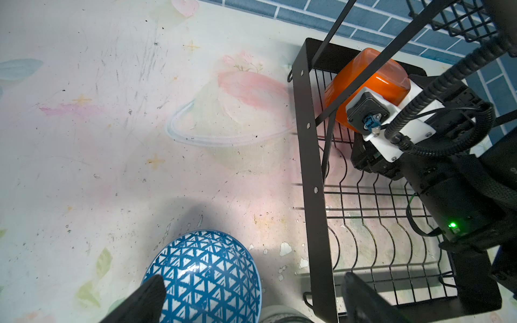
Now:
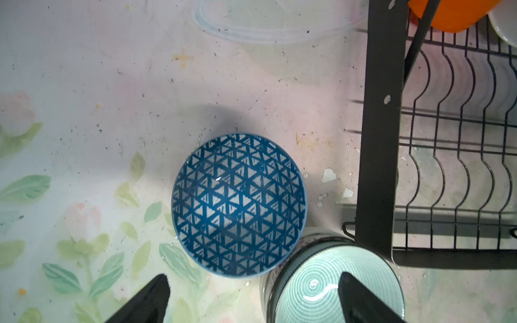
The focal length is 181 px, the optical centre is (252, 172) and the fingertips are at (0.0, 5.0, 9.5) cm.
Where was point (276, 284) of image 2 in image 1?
out of view
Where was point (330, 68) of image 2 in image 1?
[276, 161]
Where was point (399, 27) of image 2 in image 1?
[313, 140]
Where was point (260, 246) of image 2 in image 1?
out of view
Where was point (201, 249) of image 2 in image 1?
out of view
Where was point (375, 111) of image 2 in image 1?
[310, 197]
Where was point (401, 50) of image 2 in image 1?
[318, 157]
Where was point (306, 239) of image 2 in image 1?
[264, 322]
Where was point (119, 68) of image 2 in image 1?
[95, 173]
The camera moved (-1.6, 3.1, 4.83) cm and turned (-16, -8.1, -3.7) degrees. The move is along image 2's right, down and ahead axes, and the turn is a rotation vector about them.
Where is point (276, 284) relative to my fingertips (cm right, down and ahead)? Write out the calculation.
In image 1: out of view, so can't triangulate
Estimated depth ≈ 14.8 cm
Right of the camera ≈ 2.0 cm
Down from the camera ≈ 8.5 cm
From the fingertips = (right, down, depth) - fingertips = (2.0, 8.5, 14.8) - (0.0, 5.0, 9.5) = (2.0, 3.5, 5.3) cm
Between the fingers? no
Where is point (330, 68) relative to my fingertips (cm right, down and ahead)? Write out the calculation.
In image 1: (276, 161)
Lens distortion: small, but non-square pixels can throw off triangulation
Estimated depth ≈ 24.2 cm
Right of the camera ≈ 10.5 cm
Down from the camera ≈ -13.1 cm
From the fingertips = (right, down, depth) - fingertips = (10.5, -13.1, 24.2) - (0.0, 5.0, 9.5) = (10.5, -18.1, 14.7) cm
Between the fingers? no
